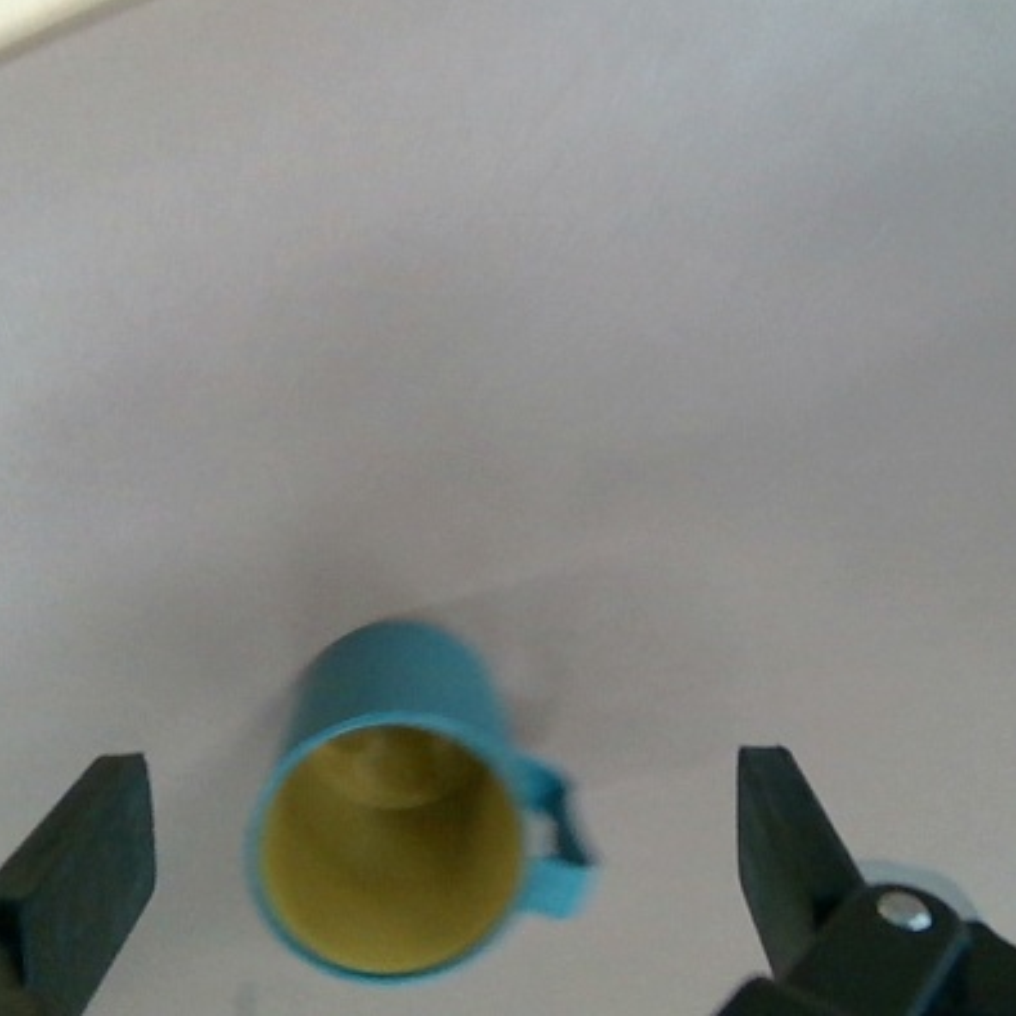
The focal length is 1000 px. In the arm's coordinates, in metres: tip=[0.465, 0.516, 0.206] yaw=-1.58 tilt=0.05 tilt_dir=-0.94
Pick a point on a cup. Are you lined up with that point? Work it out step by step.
Cup: at (405, 834)
Spot straight below the gripper: (453, 514)
Gap right in the image ≈ -0.018 m
Gap up in the image ≈ -0.105 m
Image right, in the arm's axes = (cos(yaw), sin(yaw)) = (cos(-1.58), sin(-1.58)) = (-0.009, -1.000)
Image up, in the arm's axes = (-sin(yaw), cos(yaw)) = (1.000, -0.009)
Move = gap right × image right + gap up × image up = -0.018 × (-0.009, -1.000) + (-0.105) × (1.000, -0.009) = (-0.105, 0.019) m
New position = tip + move = (0.465, 0.516) + (-0.105, 0.019) = (0.360, 0.535) m
Distance to move = √((-0.105)² + 0.019²) = 0.107 m
Lined up (within 0.02 m)? 0.107 ≥ 0.02, so no
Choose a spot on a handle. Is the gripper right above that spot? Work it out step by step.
Handle: at (559, 875)
Spot straight below the gripper: (453, 514)
Gap right in the image ≈ 0.030 m
Gap up in the image ≈ -0.088 m
Image right, in the arm's axes = (cos(yaw), sin(yaw)) = (cos(-1.58), sin(-1.58)) = (-0.009, -1.000)
Image up, in the arm's axes = (-sin(yaw), cos(yaw)) = (1.000, -0.009)
Move = gap right × image right + gap up × image up = 0.030 × (-0.009, -1.000) + (-0.088) × (1.000, -0.009) = (-0.088, -0.029) m
New position = tip + move = (0.465, 0.516) + (-0.088, -0.029) = (0.377, 0.487) m
Distance to move = √((-0.088)² + (-0.029)²) = 0.093 m
Lined up (within 0.02 m)? 0.093 ≥ 0.02, so no
